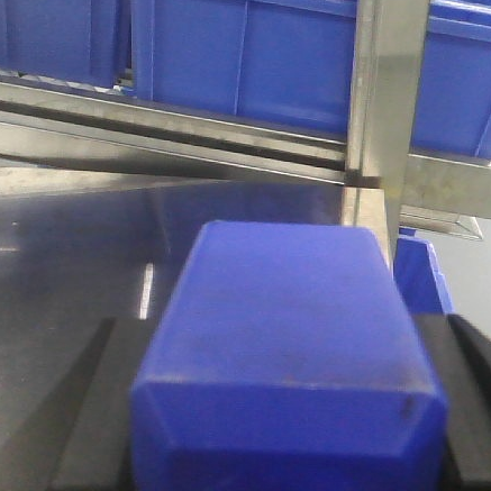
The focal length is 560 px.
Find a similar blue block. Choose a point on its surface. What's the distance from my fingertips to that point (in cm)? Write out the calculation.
Where the fingertips would meet: at (281, 341), depth ≈ 12.0 cm
Similar blue block: at (287, 378), depth ≈ 7.5 cm
Ahead = object depth - fingertip depth = 7.5 - 12.0 = -4.5 cm
Right of the fingertips ≈ 0.1 cm
Down from the fingertips ≈ -0.7 cm
Distance = sqrt(ahead^2 + right^2 + down^2) = sqrt((-4.5)^2 + 0.1^2 + (-0.7)^2) = 4.6 cm
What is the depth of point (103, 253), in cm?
49.0
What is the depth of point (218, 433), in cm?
7.3
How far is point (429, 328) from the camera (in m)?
0.12
